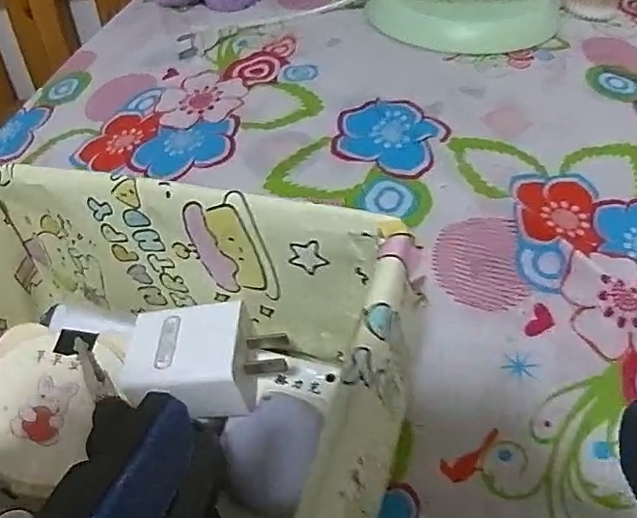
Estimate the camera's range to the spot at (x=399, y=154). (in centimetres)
Its depth is about 36.2 centimetres.
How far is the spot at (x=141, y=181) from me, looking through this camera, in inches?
Estimated at 8.3 inches.
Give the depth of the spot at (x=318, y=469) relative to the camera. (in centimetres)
Its depth is about 13.5 centimetres.
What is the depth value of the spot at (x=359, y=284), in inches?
Roughly 8.2 inches from the viewpoint.
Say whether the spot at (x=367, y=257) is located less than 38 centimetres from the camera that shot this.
Yes.
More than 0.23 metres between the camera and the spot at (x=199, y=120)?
Yes.
